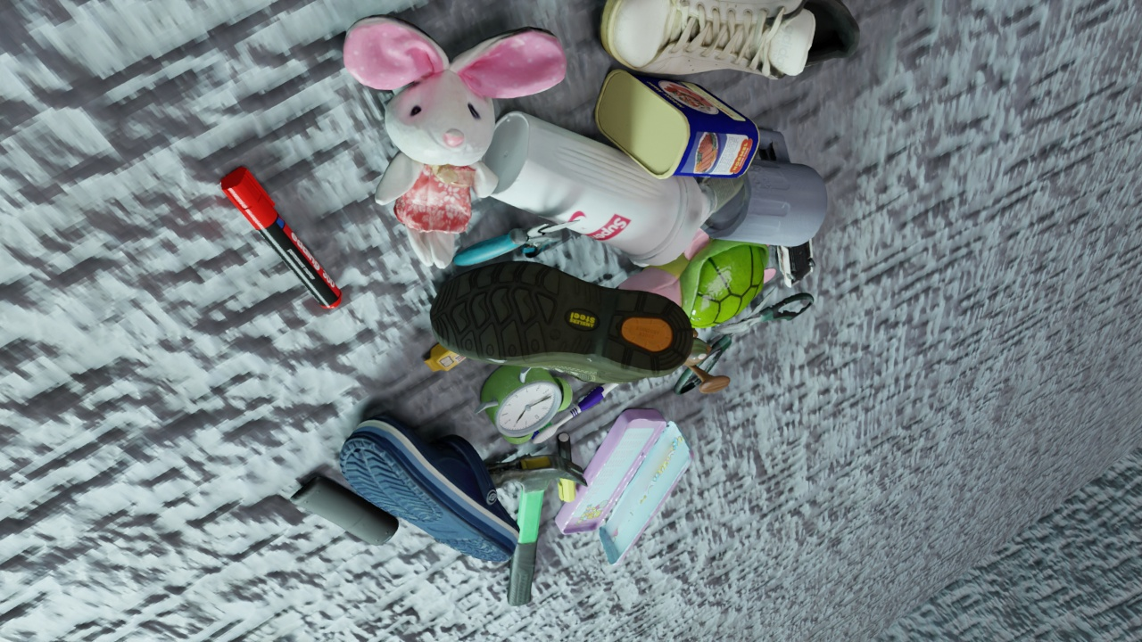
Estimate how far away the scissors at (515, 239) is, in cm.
71.1
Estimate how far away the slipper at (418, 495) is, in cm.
86.9
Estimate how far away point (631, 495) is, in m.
1.026
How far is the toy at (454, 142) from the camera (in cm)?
61.7
